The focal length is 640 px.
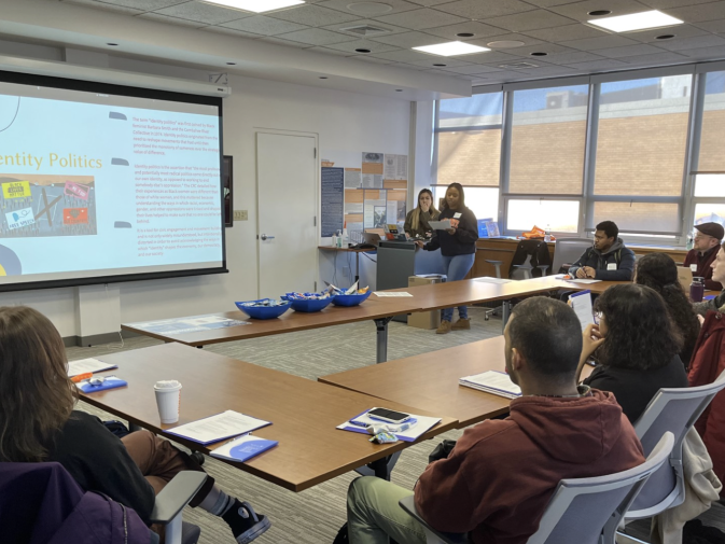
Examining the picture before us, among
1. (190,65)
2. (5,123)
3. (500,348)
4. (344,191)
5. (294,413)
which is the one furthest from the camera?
(344,191)

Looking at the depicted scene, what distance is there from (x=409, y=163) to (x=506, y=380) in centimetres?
719

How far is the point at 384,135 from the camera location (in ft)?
29.8

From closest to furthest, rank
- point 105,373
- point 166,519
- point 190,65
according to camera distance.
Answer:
point 166,519
point 105,373
point 190,65

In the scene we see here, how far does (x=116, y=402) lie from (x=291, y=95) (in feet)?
20.1

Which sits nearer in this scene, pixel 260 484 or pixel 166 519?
pixel 166 519

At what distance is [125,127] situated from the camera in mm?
6336

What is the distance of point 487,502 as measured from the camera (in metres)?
1.45

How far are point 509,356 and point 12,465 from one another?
3.90 ft

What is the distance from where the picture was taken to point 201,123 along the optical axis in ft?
22.7

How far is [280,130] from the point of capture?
7.76 metres

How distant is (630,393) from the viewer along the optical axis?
7.11ft

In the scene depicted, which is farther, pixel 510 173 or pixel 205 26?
pixel 510 173

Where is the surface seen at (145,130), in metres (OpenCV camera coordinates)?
(-2.16, -1.40, 6.49)

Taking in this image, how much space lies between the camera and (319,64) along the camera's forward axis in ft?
23.2

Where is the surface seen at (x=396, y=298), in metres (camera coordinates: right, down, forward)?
(0.25, 0.20, 4.64)

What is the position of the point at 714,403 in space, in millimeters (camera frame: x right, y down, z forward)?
(1455, 543, 2635)

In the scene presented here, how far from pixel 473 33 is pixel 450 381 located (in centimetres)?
439

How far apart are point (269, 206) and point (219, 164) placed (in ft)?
3.05

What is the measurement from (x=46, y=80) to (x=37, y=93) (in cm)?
14

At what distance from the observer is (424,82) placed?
817 centimetres

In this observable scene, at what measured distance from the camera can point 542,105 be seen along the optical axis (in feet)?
28.3

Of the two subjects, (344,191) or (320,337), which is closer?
(320,337)
